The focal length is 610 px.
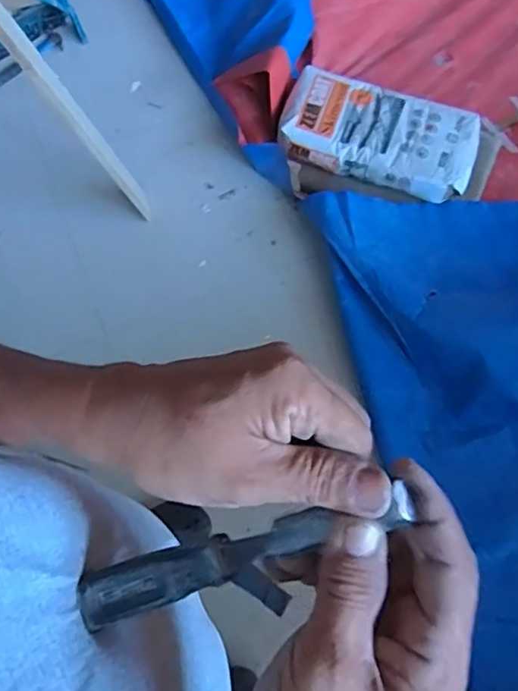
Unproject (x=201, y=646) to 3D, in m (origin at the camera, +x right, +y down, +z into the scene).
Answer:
(-0.034, 0.177, 0.380)

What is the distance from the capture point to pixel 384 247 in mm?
1515

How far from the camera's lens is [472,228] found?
160.0 centimetres

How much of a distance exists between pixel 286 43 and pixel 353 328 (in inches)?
33.66

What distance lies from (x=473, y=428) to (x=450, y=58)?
1.19 metres

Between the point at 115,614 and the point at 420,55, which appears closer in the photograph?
the point at 115,614

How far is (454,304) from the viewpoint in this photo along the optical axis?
1480 mm

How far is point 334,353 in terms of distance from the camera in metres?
1.55

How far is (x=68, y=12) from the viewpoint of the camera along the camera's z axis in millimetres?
1805

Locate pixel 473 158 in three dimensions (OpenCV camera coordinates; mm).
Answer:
(571, -499, 1592)

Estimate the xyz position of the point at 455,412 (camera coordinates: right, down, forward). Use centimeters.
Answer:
(44.8, 14.8, 142.0)

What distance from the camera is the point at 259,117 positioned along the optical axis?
5.380 feet

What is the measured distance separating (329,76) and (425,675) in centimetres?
170.2

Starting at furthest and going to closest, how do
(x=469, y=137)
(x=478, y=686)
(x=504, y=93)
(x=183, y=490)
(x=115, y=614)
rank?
(x=504, y=93)
(x=469, y=137)
(x=478, y=686)
(x=115, y=614)
(x=183, y=490)

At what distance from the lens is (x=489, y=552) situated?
1.32 meters

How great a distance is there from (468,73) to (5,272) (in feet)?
4.94

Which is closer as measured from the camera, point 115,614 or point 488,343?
point 115,614

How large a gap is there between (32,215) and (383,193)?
38.53 inches

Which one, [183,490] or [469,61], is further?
[469,61]

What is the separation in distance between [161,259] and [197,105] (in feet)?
1.69

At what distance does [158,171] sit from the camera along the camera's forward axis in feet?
5.64

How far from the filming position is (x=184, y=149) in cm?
173.1

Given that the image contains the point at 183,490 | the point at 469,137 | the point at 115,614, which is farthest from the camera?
the point at 469,137
